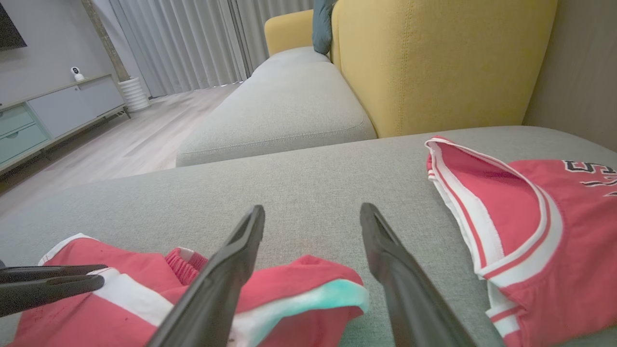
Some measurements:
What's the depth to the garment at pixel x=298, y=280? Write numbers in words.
one hundred thirty-one millimetres
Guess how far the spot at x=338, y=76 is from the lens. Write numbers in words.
one thousand fifty-five millimetres
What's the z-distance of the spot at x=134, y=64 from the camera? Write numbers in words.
three thousand three hundred seventy-four millimetres
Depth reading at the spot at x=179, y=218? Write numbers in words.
three hundred seven millimetres
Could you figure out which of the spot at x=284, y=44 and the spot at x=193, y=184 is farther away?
the spot at x=284, y=44
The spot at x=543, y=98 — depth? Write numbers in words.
four hundred seventy-four millimetres
